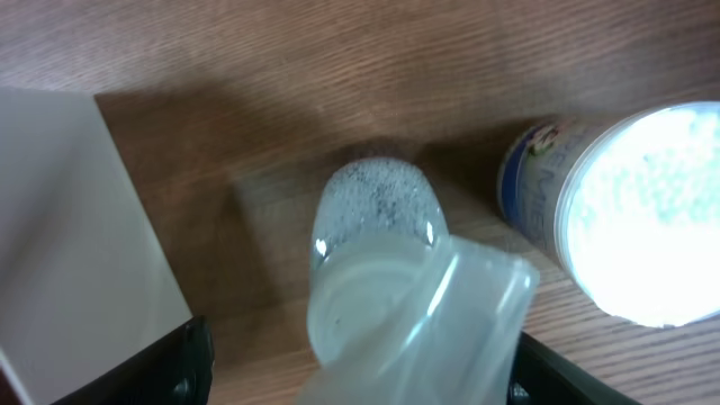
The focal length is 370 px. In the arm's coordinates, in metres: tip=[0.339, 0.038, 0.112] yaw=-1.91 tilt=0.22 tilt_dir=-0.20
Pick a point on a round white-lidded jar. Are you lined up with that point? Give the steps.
Round white-lidded jar: at (609, 181)
Spot straight below the gripper: (364, 217)
Gap right in the image ≈ 0.086 m
Gap up in the image ≈ 0.035 m
Image right, in the arm's axes = (cos(yaw), sin(yaw)) = (cos(-1.91), sin(-1.91)) = (-0.333, -0.943)
Image up, in the arm's axes = (-sin(yaw), cos(yaw)) = (0.943, -0.333)
Move = gap right × image right + gap up × image up = 0.086 × (-0.333, -0.943) + 0.035 × (0.943, -0.333) = (0.004, -0.093) m
New position = tip + move = (0.339, 0.038) + (0.004, -0.093) = (0.343, -0.055) m
Length of the move = √(0.004² + (-0.093)²) = 0.093 m
Lined up (within 0.02 m)? 0.093 ≥ 0.02, so no
